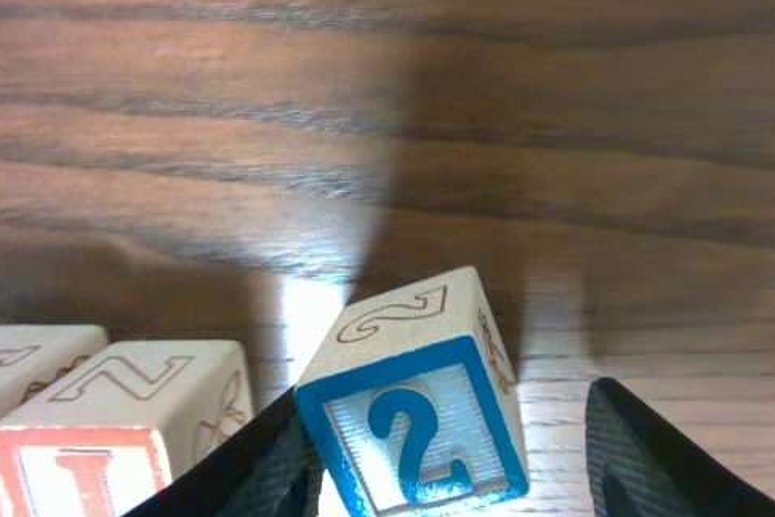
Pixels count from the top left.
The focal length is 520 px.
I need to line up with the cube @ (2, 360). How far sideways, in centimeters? Left: 8.3 centimeters
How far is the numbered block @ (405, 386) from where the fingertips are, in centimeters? 2.0 centimeters
